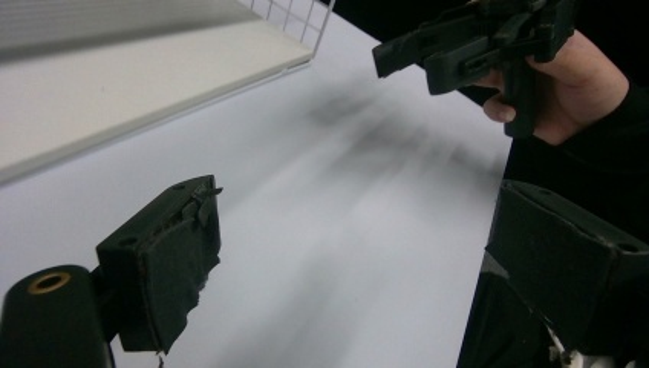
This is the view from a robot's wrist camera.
Query: Between point (372, 98) and point (302, 255), what's the distance, in centimeters? Just the number.
Result: 23.7
Query: Between point (504, 262) and point (369, 63), what's the distance, in centimeters? Just the number.
Result: 40.5
Query: Between point (371, 264) and point (227, 295), what's the distance, in centimeters? Just the number.
Result: 9.6
Query: the depth at point (363, 233), in centimeters? Just the number.
Result: 23.9
Query: From where this photo was taken, how far away is point (371, 264), in centimeters? Just the number.
Result: 22.3
Query: What is the depth value of point (504, 262), in centimeters? Just the number.
Result: 8.8
Query: Along the viewing direction, how far away is point (302, 255), in centimeters? Just the number.
Result: 20.9
Query: What is the depth value of point (369, 63), in centimeters? Just the number.
Result: 44.9
